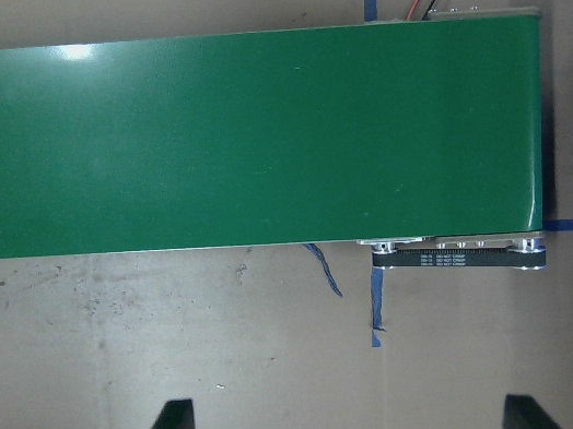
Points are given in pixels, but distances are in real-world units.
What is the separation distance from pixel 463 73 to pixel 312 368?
27.4 cm

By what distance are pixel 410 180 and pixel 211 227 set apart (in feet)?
0.480

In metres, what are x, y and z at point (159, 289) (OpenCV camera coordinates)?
(-0.112, 0.067, 0.452)

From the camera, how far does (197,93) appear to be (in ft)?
1.194

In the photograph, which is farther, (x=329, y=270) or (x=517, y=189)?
(x=329, y=270)

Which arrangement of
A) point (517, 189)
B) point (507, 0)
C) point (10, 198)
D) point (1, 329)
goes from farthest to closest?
point (1, 329)
point (507, 0)
point (10, 198)
point (517, 189)

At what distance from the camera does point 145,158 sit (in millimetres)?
370

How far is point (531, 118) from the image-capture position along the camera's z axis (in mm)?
351

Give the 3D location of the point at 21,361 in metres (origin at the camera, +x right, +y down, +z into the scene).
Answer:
(-0.239, 0.133, 0.465)

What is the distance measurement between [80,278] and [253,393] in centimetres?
18.4

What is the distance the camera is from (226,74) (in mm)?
361

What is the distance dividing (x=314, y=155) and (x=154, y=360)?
241 millimetres

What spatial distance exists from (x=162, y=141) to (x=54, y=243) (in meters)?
0.109

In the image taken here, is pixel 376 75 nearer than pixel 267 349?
Yes

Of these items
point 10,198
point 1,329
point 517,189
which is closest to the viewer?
point 517,189

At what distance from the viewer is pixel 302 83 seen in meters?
0.358

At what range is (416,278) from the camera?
0.437 metres

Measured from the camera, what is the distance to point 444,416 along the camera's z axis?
44.4 cm

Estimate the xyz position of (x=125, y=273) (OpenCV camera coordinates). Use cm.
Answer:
(-14.1, 5.2, 45.3)

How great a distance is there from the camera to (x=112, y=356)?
0.460m

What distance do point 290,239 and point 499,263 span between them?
151mm

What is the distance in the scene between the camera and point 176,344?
45.5 centimetres

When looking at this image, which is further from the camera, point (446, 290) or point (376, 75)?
point (446, 290)
